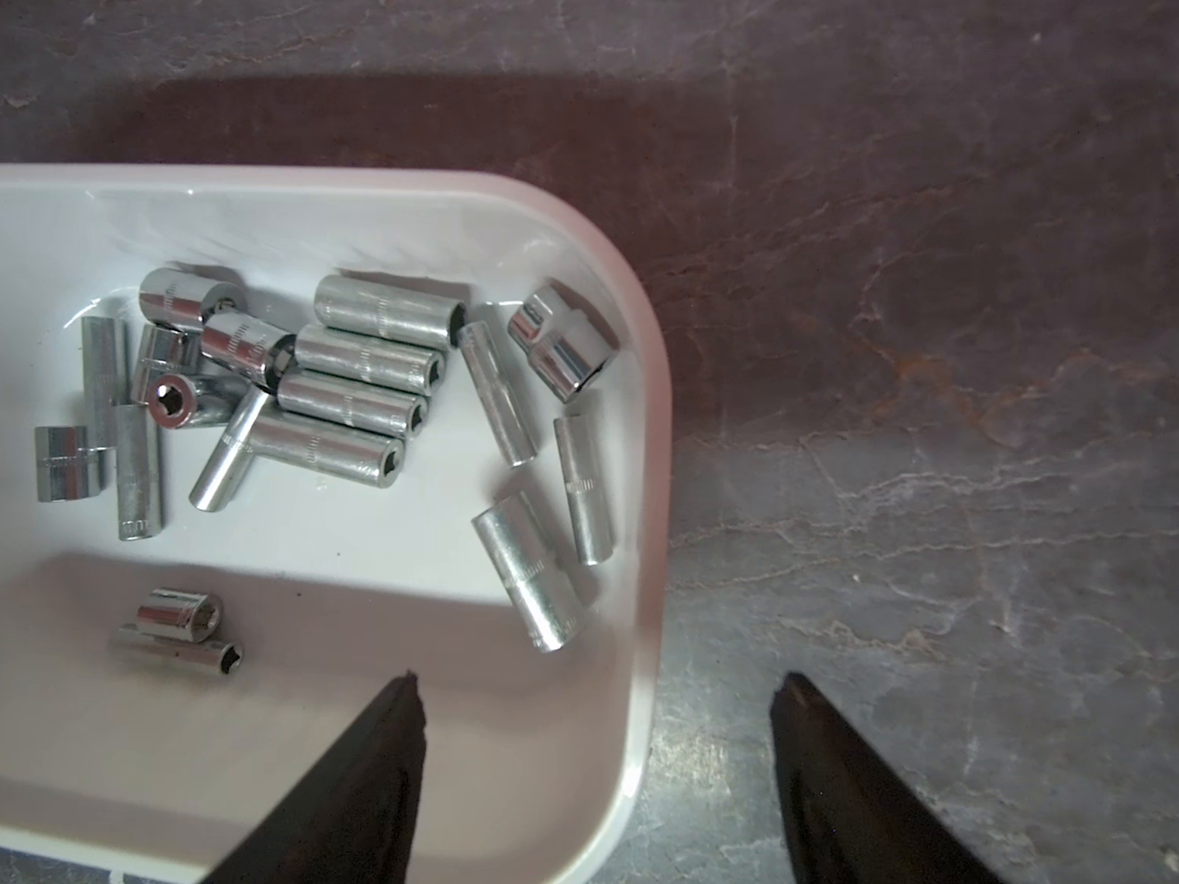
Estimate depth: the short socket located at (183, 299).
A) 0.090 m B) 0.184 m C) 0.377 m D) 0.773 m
B
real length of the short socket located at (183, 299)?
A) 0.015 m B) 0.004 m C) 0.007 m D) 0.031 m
D
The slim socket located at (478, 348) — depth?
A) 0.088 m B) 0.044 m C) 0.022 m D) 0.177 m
D
